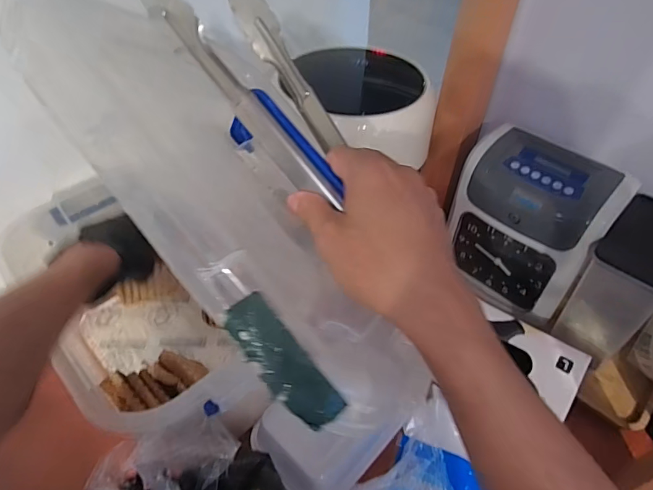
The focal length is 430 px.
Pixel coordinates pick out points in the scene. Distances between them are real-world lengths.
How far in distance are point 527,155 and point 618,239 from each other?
0.183 m

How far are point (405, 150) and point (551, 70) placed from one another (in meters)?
0.200

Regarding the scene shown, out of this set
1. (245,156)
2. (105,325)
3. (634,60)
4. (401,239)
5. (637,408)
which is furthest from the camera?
(105,325)

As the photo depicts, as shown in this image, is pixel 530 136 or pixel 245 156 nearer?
pixel 245 156

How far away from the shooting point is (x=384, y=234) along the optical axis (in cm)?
23.0

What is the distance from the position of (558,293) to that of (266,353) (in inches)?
19.11

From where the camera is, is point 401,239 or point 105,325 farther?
point 105,325

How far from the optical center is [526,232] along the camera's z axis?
52.3 centimetres

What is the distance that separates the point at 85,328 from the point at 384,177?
550mm

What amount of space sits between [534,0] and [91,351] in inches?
28.14

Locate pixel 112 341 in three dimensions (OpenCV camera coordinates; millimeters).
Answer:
(-292, 132, 605)

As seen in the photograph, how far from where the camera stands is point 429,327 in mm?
222

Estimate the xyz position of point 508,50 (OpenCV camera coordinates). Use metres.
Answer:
(0.233, -0.249, 0.547)

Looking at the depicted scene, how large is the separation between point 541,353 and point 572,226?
0.506 feet

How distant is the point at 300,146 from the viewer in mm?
290

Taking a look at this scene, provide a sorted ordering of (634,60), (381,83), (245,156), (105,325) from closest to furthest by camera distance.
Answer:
1. (245,156)
2. (634,60)
3. (105,325)
4. (381,83)

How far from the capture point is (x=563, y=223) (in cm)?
49.8

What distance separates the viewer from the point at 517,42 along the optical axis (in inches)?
21.11

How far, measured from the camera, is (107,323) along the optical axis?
24.70 inches

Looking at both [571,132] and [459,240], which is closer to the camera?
[571,132]

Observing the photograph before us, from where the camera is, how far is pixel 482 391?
8.47 inches

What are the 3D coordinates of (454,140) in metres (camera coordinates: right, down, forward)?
(0.185, -0.150, 0.617)

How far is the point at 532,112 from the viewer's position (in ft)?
1.847
